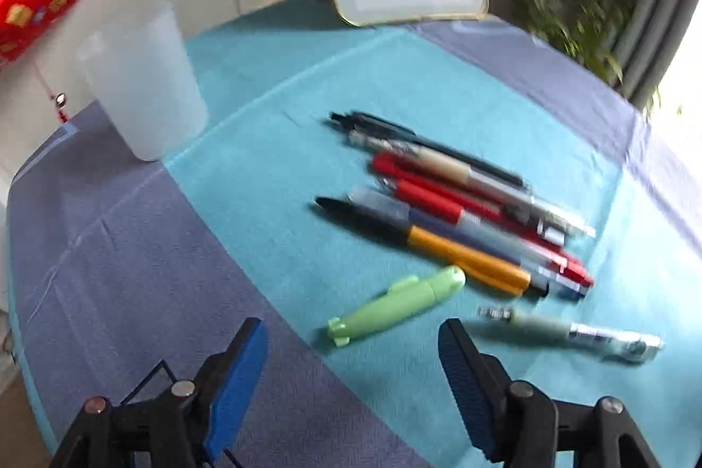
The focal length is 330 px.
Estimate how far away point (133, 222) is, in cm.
16.7
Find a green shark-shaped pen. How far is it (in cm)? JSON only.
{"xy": [414, 294], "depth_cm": 14.4}
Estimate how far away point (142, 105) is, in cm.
15.6
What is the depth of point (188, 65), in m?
0.17
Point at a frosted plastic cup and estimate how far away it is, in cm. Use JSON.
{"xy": [134, 64], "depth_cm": 13.1}
